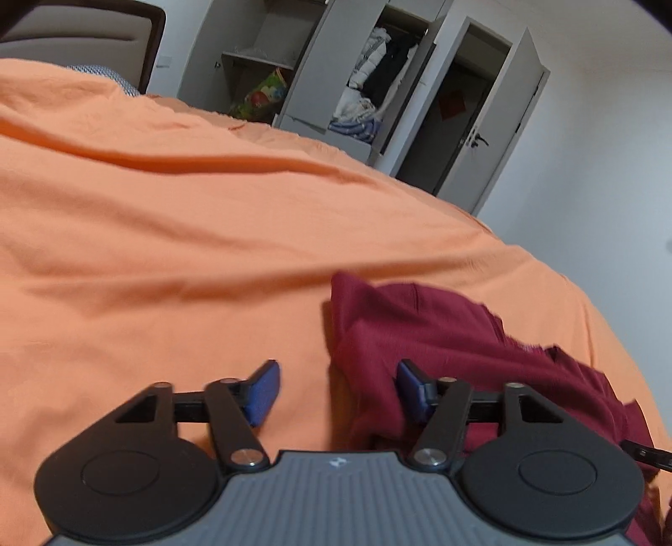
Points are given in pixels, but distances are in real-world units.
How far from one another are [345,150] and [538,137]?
1.833m

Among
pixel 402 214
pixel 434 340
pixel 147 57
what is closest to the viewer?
pixel 434 340

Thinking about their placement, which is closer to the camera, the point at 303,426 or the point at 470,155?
the point at 303,426

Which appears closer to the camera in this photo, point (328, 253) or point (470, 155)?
point (328, 253)

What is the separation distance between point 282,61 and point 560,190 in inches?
108.05

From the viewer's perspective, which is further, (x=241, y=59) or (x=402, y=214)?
(x=241, y=59)

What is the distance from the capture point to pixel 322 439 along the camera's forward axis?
0.144m

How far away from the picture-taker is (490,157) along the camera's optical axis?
89.99 inches

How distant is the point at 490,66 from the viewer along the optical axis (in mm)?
2321

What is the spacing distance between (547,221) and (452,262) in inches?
98.51

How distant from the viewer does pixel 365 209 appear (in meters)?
0.431

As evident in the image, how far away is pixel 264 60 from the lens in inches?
86.33

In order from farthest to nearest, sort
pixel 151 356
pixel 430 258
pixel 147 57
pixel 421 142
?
pixel 421 142 > pixel 147 57 > pixel 430 258 > pixel 151 356

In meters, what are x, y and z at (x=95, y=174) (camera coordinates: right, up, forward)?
(-0.211, 0.101, 0.200)

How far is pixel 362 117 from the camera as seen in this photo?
2.387m

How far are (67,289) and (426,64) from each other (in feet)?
9.351

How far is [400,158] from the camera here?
2569 mm

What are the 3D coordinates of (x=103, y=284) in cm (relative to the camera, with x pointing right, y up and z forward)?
(-13.8, 0.3, 14.9)

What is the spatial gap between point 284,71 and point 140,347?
2.784 m

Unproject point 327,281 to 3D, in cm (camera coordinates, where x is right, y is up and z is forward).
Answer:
(-0.8, 0.7, 25.2)

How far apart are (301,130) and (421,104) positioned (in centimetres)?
105.1

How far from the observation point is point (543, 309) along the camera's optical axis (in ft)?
1.480

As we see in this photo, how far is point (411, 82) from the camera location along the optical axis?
7.112 ft
